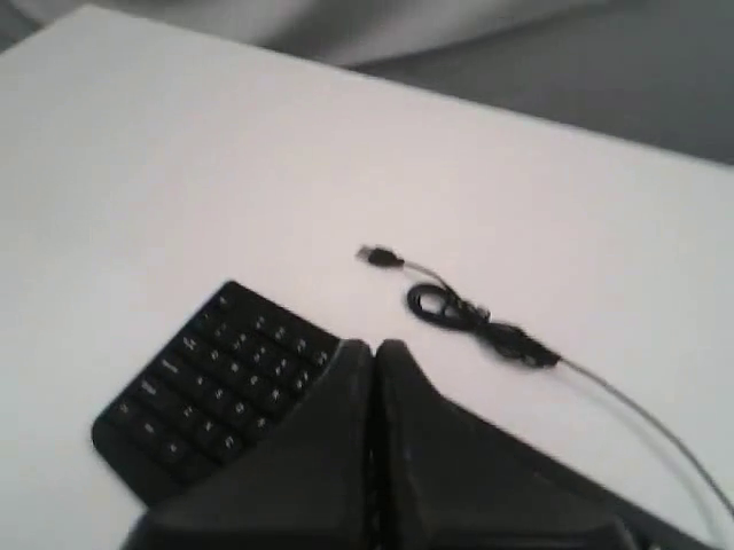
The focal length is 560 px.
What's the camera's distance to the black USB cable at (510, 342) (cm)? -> 38.5
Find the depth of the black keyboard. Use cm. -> 38.8
